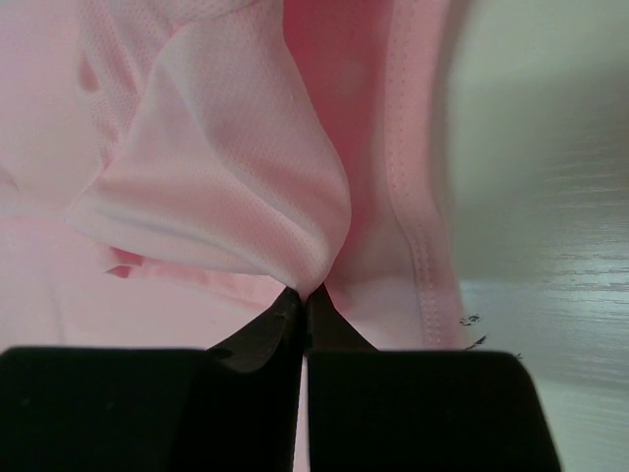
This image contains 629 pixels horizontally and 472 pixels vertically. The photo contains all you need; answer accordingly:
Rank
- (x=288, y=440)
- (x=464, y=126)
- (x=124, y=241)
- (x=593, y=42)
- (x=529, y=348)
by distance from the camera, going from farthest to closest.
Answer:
(x=124, y=241) > (x=529, y=348) > (x=464, y=126) > (x=593, y=42) > (x=288, y=440)

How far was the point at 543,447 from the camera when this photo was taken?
0.029m

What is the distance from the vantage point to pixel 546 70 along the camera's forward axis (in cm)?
10.6

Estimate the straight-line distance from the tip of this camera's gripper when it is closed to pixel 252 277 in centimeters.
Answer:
3.7

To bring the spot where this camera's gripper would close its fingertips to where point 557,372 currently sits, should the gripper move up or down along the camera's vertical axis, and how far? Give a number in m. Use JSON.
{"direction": "down", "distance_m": 0.032}

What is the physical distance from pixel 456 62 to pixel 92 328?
27.3 centimetres

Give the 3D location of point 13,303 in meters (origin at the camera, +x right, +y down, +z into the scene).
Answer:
(-0.242, 0.055, 0.298)

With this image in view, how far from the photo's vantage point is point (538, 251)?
126mm

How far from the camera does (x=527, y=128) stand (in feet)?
0.372

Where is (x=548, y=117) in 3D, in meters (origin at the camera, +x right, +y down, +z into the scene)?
(0.065, -0.033, 0.110)

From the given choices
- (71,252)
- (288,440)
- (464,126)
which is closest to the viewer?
(288,440)

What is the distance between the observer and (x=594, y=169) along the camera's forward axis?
110mm

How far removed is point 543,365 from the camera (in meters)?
0.141

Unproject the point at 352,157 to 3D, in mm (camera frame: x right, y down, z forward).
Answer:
(10, -27, 138)

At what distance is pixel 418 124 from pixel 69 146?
0.595 ft

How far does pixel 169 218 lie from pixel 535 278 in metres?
0.138

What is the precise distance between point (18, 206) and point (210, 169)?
17.5 centimetres

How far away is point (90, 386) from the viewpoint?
32 mm

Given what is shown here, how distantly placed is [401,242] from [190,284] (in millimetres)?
115

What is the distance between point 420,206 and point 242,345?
0.262 feet

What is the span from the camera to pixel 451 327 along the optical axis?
0.149 metres

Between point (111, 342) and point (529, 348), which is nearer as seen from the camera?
point (529, 348)

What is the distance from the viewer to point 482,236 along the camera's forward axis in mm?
131

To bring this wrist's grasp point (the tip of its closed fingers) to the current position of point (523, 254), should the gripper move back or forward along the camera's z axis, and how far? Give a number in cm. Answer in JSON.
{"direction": "back", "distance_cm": 2.1}

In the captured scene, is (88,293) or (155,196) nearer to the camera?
(155,196)

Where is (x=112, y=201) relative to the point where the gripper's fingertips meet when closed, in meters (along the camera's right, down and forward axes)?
(-0.085, -0.033, 0.015)
